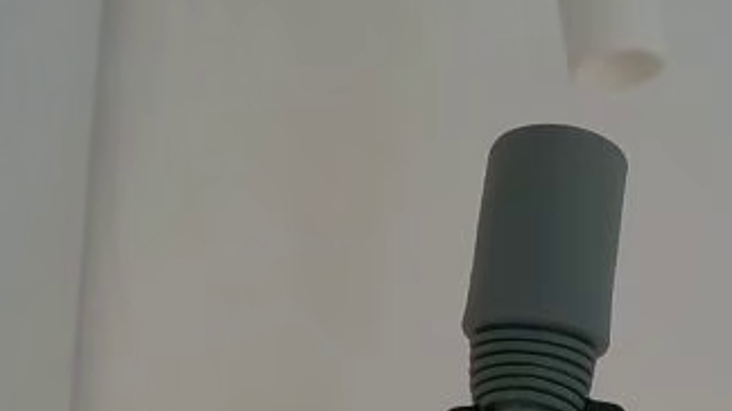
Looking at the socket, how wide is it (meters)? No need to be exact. 0.03 meters
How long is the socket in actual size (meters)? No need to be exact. 0.04 meters
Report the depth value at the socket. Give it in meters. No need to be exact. 0.16 meters
